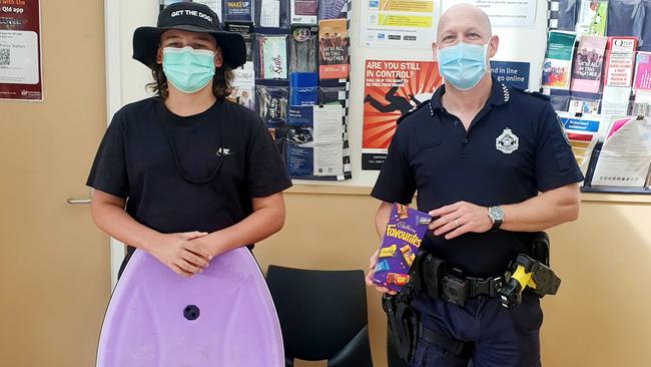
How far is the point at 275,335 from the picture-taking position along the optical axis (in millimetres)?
1238

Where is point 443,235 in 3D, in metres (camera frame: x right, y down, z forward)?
(0.34, 0.15, 1.43)

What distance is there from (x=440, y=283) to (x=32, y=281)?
1.80m

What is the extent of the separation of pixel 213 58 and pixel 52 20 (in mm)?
1104

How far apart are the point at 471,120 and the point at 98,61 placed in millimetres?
1556

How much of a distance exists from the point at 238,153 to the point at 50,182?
4.00 feet

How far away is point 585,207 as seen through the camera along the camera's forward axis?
217 centimetres

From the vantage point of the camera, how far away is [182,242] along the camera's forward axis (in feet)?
4.03

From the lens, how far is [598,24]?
2.05 m

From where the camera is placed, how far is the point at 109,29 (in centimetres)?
202

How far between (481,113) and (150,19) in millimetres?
1398

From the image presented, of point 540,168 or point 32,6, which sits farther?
point 32,6

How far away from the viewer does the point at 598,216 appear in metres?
2.17

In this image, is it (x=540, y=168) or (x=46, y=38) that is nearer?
(x=540, y=168)

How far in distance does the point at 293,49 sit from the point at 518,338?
137 cm

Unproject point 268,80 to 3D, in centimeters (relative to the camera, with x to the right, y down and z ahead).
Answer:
(-24, -43, 207)

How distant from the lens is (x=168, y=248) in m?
1.23

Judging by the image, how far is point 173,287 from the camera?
1.25m

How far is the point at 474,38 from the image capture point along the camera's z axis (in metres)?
1.45

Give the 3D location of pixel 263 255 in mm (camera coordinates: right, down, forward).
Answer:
(-275, 320, 2193)
